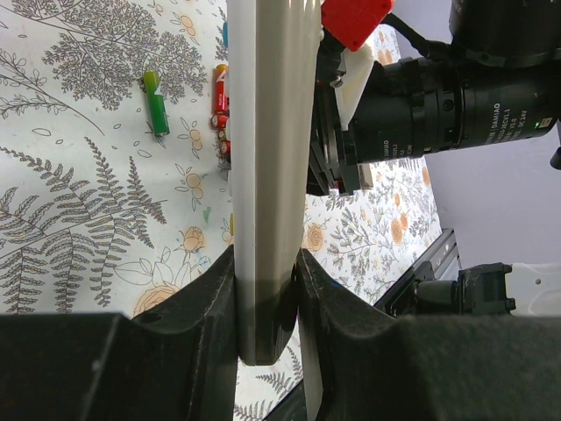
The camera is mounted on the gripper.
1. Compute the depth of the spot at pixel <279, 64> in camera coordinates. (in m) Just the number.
0.074
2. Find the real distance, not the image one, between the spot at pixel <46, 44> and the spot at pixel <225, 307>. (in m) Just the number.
0.199
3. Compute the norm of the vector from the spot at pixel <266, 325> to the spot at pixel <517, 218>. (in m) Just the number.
0.747
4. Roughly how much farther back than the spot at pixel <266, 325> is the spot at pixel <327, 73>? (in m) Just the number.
0.027
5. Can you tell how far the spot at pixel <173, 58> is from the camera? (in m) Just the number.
0.261
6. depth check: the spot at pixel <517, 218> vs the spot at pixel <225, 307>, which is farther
spot at pixel <517, 218>
